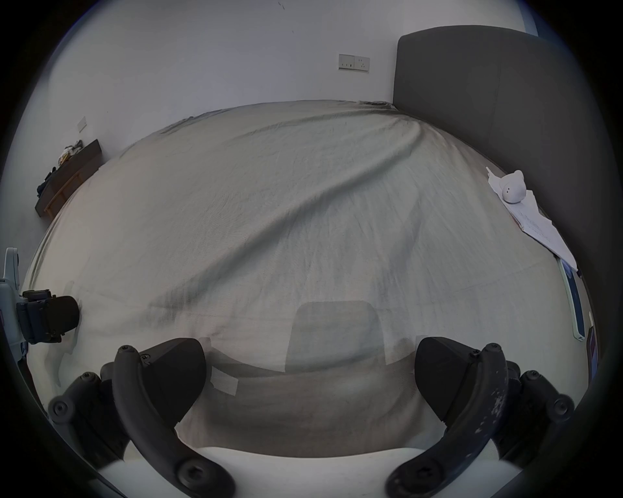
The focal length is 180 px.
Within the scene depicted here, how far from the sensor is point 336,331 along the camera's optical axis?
10.9cm

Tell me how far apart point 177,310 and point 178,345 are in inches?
1.36

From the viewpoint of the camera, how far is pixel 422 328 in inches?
4.27

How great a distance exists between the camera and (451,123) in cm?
44.1

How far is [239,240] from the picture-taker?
5.32 inches

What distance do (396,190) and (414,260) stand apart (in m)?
0.091

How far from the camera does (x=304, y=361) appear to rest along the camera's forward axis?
9.8 centimetres

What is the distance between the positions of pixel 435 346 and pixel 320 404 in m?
0.072

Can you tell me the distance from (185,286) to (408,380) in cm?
16.2

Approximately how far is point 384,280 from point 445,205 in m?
0.132

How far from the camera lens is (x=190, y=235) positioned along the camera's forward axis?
140mm

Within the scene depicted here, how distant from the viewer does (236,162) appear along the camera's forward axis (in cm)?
23.1

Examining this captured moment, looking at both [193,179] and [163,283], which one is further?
[193,179]

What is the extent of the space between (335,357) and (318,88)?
1.192 m

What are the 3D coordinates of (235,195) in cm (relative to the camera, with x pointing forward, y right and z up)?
(17.6, -7.9, 5.7)

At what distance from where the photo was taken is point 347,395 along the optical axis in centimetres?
8.3

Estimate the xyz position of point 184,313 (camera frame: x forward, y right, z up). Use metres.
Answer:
(0.099, -0.085, -0.043)

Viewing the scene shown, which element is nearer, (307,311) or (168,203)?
(307,311)

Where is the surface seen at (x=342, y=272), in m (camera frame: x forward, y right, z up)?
(0.120, 0.020, -0.015)

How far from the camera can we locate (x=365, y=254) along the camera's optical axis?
129mm

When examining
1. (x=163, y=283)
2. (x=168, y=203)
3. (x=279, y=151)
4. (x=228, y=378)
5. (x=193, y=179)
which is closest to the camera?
(x=228, y=378)

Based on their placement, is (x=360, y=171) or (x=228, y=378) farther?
(x=360, y=171)

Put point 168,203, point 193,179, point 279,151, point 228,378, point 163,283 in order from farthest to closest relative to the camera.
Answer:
1. point 279,151
2. point 193,179
3. point 168,203
4. point 163,283
5. point 228,378
